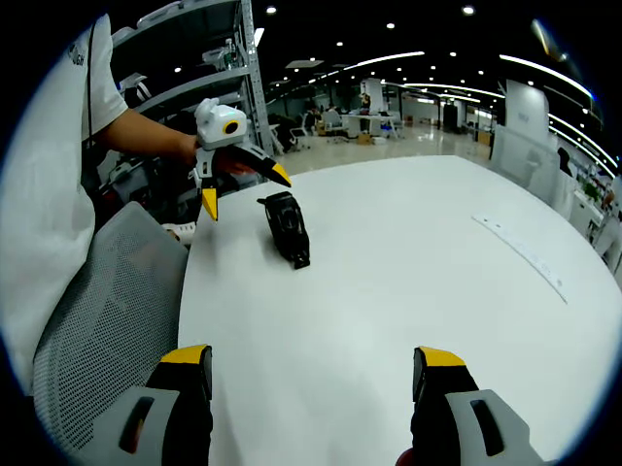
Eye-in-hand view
1. Which is closer to where the photo was taken from, the point at x=434, y=114 or the point at x=450, y=224?
the point at x=450, y=224
2. Which is closer to where the photo was taken from, the point at x=459, y=256 or the point at x=229, y=219?
the point at x=459, y=256
3. Which is closer to where the photo was taken from, the point at x=314, y=81 or the point at x=155, y=183?
the point at x=155, y=183
4. The point at x=155, y=183 is how far from the point at x=450, y=224?
1423 millimeters
5. i need the depth for the point at x=232, y=253
343 millimeters
6. How far is the point at x=314, y=81 away from the point at x=232, y=253?
6277 millimeters
7. Calculate the distance from the point at x=459, y=256 to the point at x=229, y=219.
466 millimeters
